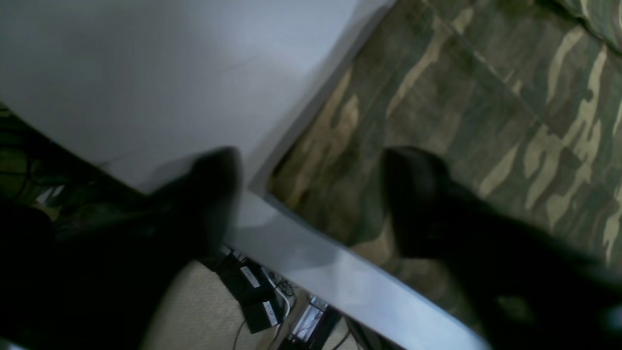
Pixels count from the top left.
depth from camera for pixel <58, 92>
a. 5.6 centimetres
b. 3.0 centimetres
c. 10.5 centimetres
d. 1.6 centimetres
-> c
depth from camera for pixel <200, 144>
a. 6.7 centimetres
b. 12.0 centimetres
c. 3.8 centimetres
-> b
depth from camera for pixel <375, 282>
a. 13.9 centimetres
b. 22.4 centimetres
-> a
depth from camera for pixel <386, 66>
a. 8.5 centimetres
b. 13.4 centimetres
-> b
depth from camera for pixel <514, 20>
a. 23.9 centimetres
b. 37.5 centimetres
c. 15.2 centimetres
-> c
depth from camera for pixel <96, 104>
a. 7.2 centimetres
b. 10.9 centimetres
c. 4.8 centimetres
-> b
